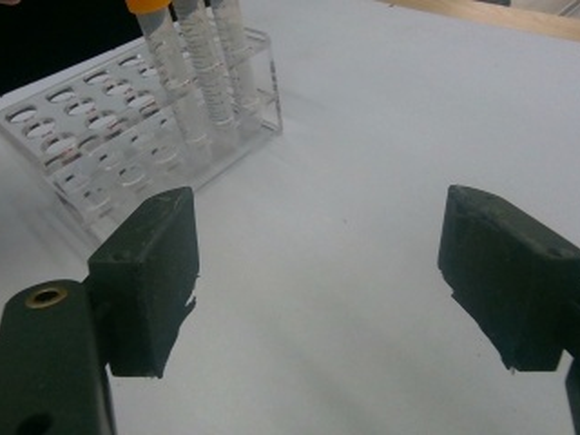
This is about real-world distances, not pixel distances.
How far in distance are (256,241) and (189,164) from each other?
0.07m

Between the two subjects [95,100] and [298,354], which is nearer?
[298,354]

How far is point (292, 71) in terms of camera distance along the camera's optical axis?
35.9 centimetres

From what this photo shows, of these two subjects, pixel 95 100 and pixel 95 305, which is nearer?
pixel 95 305

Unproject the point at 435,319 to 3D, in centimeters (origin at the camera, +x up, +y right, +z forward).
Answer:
(-4.8, 6.8, 18.3)

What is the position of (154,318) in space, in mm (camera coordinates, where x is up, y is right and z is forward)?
(-19, -25, 74)

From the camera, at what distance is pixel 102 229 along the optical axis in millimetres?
245

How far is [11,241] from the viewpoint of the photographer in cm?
25.0

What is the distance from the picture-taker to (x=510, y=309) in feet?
0.25

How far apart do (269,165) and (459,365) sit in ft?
0.55

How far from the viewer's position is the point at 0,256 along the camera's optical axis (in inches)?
9.56

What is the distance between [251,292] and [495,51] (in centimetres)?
30.4

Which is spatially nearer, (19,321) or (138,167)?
(19,321)

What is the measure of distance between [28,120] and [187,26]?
0.333ft

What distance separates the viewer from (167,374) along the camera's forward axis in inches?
7.09

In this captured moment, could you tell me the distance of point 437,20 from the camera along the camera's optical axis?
1.308ft

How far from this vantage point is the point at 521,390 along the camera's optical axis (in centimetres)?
15.8

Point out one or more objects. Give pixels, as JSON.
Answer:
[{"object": "clear rack", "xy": [71, 145]}]
